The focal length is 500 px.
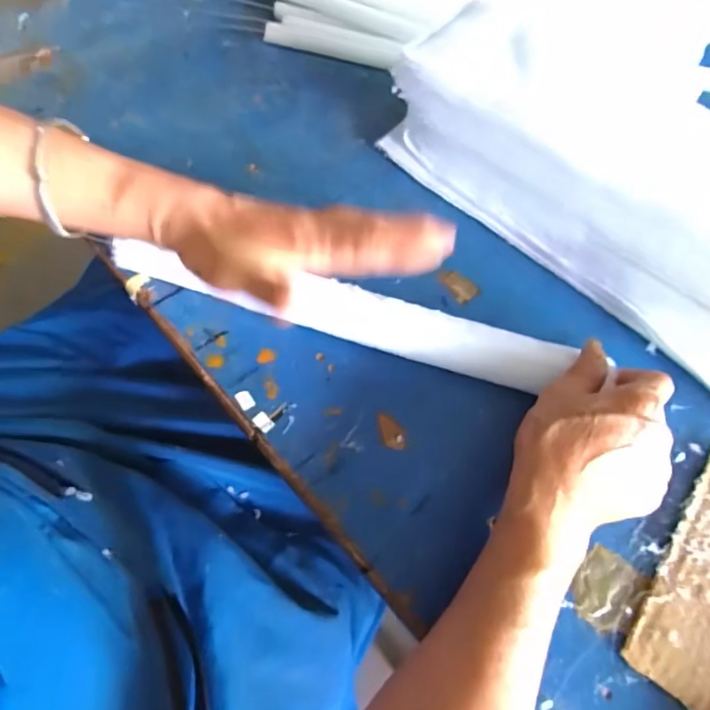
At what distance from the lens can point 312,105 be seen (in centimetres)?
43.4

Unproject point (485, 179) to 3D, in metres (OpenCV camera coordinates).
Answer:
(0.097, -0.131, 0.373)

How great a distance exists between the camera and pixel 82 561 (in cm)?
26.2

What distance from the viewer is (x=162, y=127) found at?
0.404 meters

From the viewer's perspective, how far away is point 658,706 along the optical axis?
0.256 metres

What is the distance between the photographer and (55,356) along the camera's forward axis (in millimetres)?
422

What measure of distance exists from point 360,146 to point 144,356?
27.4 centimetres

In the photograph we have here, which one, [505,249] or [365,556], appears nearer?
[365,556]

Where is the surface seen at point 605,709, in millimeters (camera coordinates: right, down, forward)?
(128, 181, 255)

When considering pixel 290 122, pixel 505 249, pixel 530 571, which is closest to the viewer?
pixel 530 571

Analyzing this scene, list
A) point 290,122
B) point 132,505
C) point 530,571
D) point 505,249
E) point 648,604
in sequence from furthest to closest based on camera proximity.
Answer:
point 290,122 > point 505,249 > point 132,505 > point 648,604 > point 530,571

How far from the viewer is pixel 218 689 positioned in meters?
0.309

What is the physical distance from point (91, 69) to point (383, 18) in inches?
10.26

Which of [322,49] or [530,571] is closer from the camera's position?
[530,571]

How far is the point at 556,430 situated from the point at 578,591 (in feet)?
0.315

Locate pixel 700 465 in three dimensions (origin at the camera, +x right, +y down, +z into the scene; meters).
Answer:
(0.215, 0.069, 0.311)

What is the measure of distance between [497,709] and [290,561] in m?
0.224

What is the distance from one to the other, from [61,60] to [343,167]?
0.878ft

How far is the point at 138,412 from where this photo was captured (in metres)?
0.417

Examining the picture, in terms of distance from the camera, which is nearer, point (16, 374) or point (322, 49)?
point (16, 374)

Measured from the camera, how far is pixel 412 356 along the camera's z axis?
325 millimetres

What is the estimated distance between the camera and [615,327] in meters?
0.352

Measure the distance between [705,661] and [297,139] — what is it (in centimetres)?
43.7
